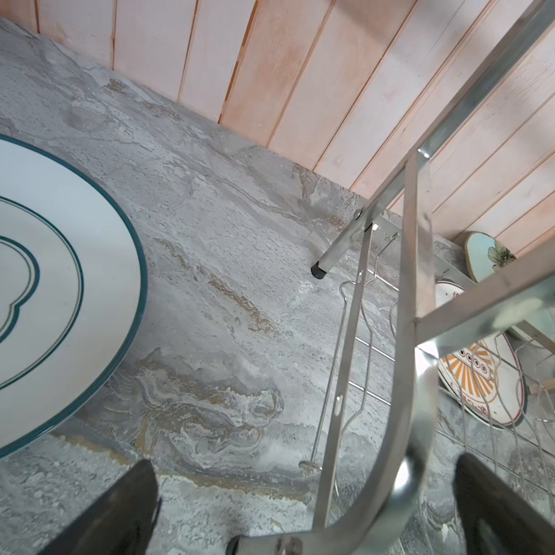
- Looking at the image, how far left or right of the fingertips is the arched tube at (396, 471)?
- Right: 0.030 m
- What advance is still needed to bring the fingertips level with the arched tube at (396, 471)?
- Approximately 0.005 m
